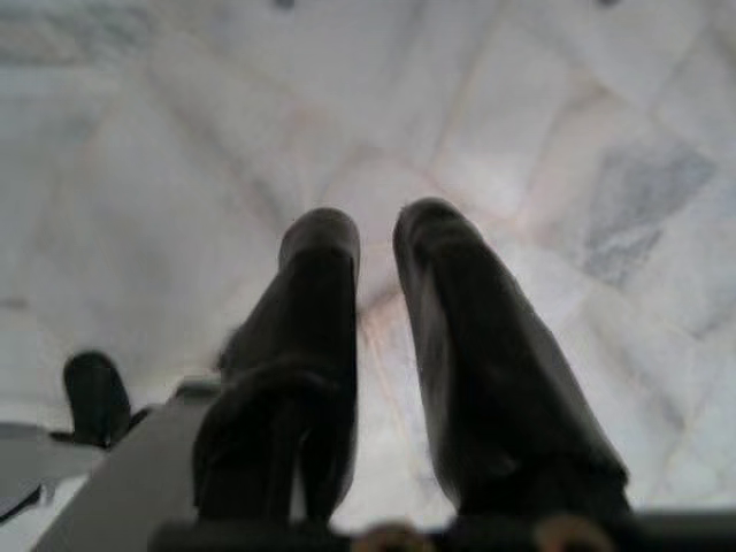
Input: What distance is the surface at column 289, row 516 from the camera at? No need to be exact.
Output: The camera is 3 in from the surface at column 289, row 516.
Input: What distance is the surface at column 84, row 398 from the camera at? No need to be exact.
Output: The camera is 24 in from the surface at column 84, row 398.
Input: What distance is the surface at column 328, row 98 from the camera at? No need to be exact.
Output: The camera is 25 in from the surface at column 328, row 98.
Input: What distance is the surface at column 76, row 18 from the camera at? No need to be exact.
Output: The camera is 24 in from the surface at column 76, row 18.
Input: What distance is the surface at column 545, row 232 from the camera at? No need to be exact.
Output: The camera is 26 in from the surface at column 545, row 232.
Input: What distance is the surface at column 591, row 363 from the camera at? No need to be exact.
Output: The camera is 27 in from the surface at column 591, row 363.
